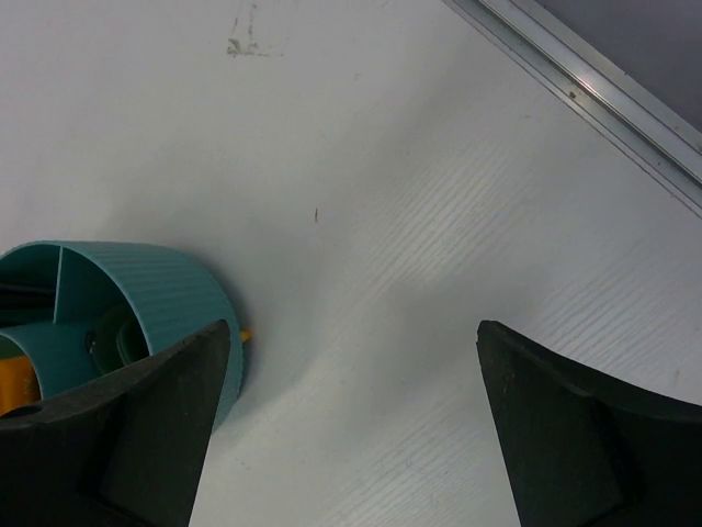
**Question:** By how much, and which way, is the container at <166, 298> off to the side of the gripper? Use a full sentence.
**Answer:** Lining my fingers up with the container at <166, 298> takes a sideways move of 9.8 cm left.

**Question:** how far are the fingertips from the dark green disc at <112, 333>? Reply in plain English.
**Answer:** Distance from the fingertips to the dark green disc at <112, 333>: 16.1 cm.

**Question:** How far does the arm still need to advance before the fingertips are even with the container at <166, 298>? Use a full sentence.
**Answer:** The approach depth from the fingertips to the container at <166, 298> is about 5.8 cm.

